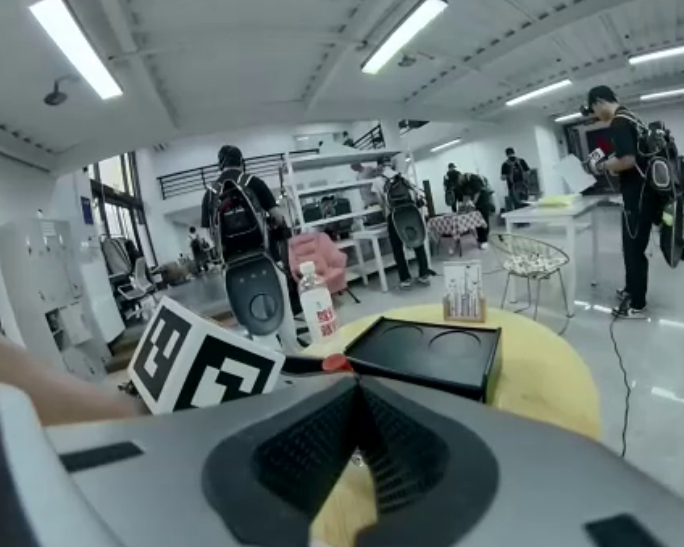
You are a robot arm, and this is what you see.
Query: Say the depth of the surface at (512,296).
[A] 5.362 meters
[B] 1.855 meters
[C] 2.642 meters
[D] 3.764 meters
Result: B
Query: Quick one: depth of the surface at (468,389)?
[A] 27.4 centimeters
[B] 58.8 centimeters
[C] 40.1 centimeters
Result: A
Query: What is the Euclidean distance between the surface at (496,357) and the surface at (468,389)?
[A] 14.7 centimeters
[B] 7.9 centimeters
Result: B
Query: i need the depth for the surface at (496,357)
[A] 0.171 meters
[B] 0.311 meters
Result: B
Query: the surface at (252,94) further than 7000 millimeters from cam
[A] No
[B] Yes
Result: A
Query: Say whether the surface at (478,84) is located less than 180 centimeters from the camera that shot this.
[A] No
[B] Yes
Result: A
